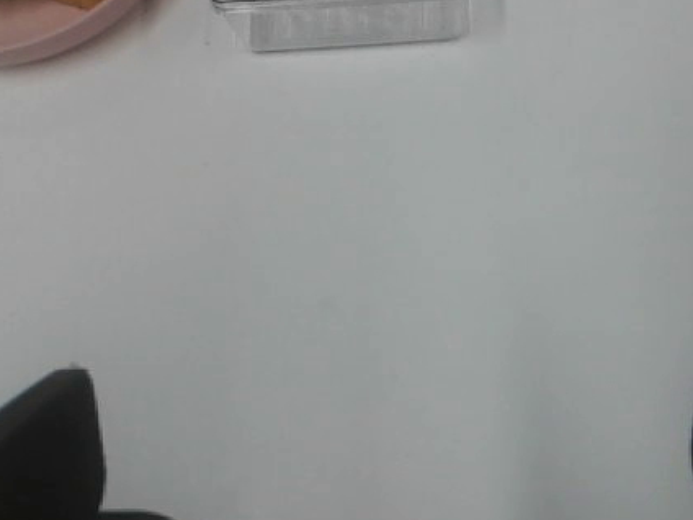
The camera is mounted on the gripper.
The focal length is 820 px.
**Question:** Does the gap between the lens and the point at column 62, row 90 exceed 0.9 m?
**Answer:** No.

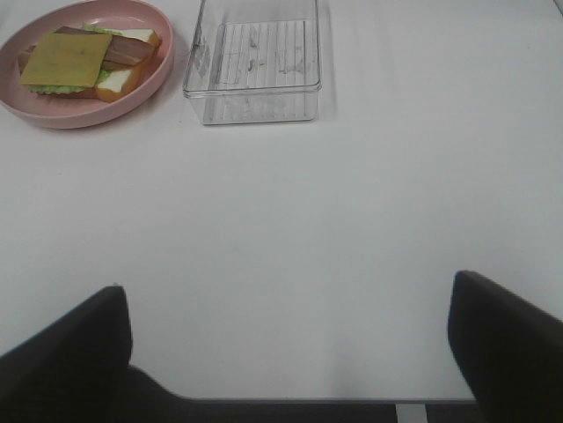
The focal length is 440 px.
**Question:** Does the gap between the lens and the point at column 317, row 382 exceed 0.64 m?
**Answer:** No.

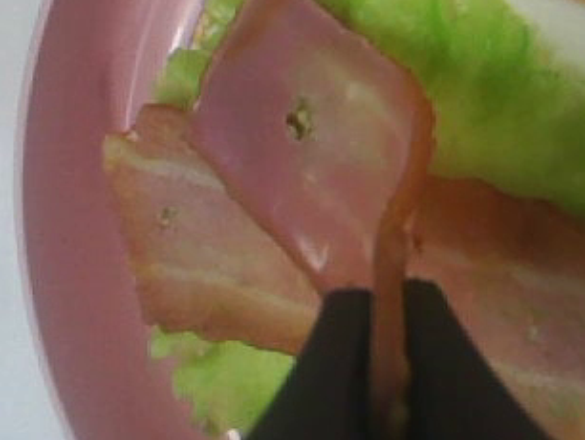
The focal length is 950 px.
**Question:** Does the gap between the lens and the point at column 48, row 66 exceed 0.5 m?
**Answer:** No.

